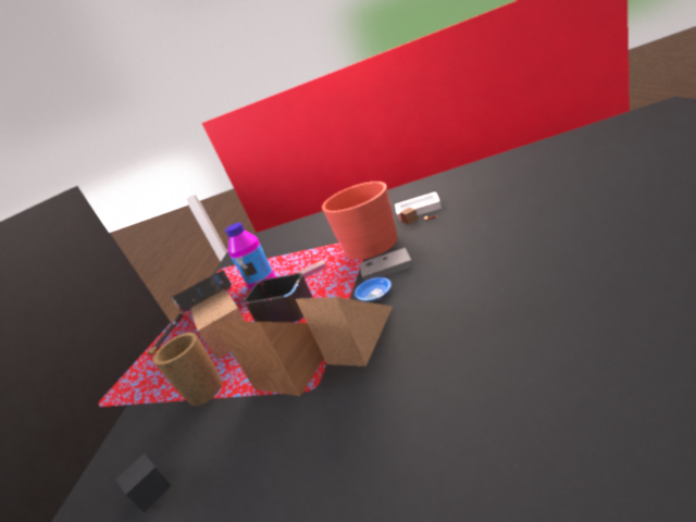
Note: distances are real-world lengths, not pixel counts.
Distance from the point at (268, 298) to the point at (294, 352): 15.3 centimetres
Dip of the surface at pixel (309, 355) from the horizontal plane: 90°
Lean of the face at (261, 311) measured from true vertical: 0°
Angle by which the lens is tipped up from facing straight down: 64°
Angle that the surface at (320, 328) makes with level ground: 90°
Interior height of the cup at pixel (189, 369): 7.0 centimetres
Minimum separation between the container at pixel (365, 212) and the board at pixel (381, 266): 2.8 centimetres
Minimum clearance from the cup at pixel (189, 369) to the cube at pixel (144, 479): 8.2 centimetres
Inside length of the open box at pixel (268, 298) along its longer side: 7.9 centimetres
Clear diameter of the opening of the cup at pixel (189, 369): 4.5 centimetres
